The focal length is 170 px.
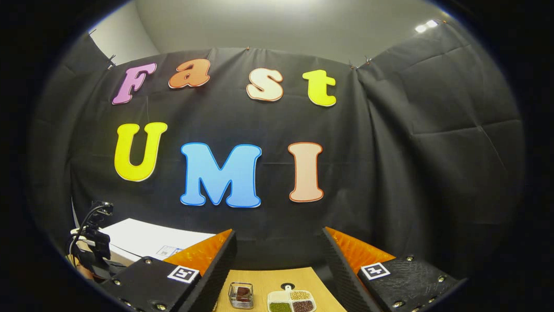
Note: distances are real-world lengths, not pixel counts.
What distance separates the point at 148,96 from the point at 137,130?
8.08 inches

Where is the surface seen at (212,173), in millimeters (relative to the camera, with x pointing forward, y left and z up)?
(613, 251, -78)

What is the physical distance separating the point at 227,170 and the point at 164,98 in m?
0.497

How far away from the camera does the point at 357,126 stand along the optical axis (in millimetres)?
781

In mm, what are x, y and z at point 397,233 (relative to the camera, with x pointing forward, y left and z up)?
(533, -554, -397)

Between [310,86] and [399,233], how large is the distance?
94.4 centimetres

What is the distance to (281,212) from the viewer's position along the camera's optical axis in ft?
2.138

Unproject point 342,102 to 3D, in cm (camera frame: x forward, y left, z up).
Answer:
(82.6, -36.2, 33.5)

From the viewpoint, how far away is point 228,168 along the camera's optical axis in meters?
0.633

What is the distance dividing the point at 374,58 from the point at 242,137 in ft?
3.056

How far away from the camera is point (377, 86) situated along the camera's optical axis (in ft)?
2.373

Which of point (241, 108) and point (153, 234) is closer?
point (153, 234)

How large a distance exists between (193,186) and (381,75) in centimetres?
111.4

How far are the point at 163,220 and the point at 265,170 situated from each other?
50.6cm

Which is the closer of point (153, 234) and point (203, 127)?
point (153, 234)

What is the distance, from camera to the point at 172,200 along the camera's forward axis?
0.549m

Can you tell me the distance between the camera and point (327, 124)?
0.782 meters

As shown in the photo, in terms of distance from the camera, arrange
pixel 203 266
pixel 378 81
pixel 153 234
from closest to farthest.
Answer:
pixel 203 266 → pixel 153 234 → pixel 378 81

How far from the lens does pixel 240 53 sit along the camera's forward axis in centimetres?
75.5

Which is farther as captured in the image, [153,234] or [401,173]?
[401,173]

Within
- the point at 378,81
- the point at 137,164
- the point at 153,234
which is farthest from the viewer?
the point at 378,81

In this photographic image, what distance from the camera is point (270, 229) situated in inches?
24.64

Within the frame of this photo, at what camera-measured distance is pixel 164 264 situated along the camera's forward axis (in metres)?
0.060
